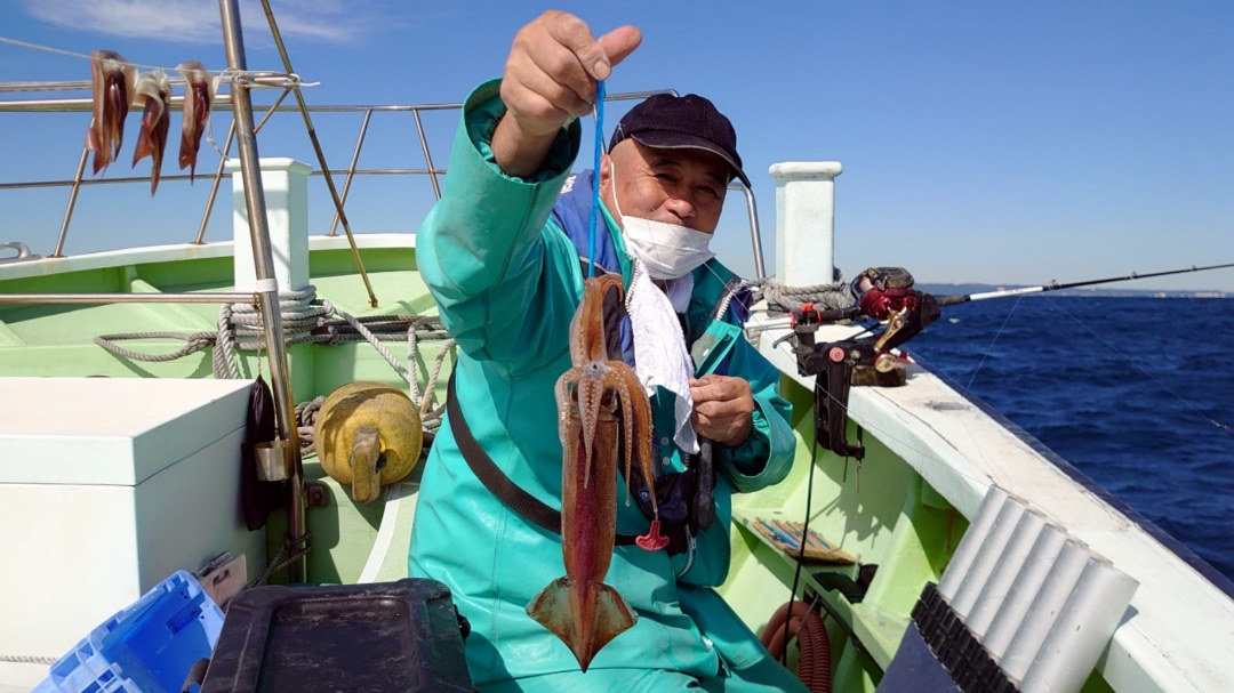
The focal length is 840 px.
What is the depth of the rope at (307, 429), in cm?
494.5
